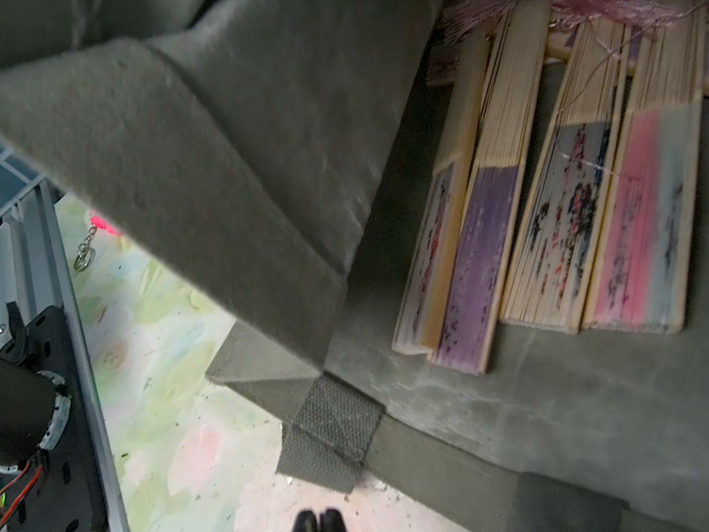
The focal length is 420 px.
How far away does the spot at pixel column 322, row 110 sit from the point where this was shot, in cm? 12.7 centimeters
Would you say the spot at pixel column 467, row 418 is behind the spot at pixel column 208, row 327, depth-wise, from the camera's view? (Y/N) N
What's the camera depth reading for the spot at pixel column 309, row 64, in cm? 12.2 centimeters
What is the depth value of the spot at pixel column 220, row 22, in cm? 9.8 centimeters
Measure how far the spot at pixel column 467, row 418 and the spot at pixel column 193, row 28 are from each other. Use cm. 19.0 centimeters
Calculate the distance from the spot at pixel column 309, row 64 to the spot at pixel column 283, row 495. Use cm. 19.8 centimeters
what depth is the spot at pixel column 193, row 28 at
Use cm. 9.6 centimeters
